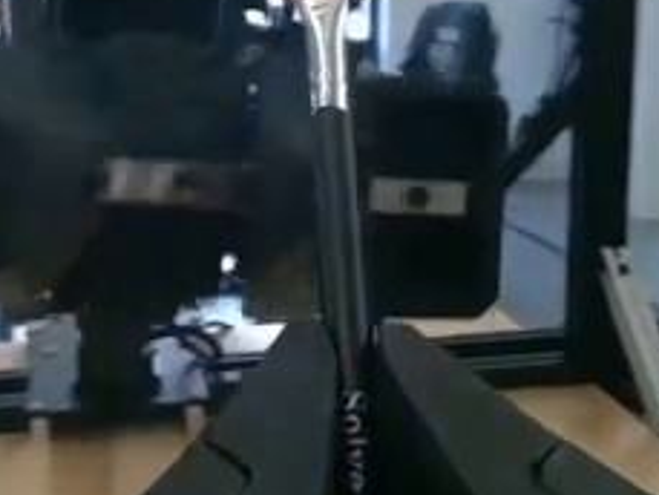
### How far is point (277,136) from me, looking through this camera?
21.8cm

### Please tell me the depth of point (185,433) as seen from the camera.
65.3cm

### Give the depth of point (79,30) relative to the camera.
22.7cm

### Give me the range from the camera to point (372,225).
24.1cm

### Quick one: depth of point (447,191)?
24.0cm

